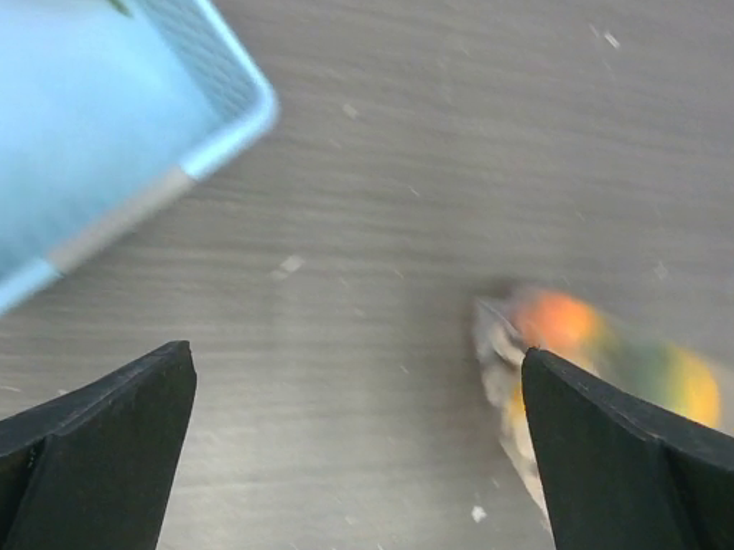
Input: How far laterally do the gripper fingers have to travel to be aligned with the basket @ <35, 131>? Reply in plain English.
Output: About 19.9 cm to the left.
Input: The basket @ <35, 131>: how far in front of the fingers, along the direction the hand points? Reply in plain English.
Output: 20.8 cm in the pointing direction.
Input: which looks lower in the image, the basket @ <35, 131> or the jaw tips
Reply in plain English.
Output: In the image, the jaw tips appear lower than the basket @ <35, 131>.
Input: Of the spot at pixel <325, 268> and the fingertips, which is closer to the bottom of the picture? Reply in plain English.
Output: The fingertips are closer to the bottom edge than the spot at pixel <325, 268>.
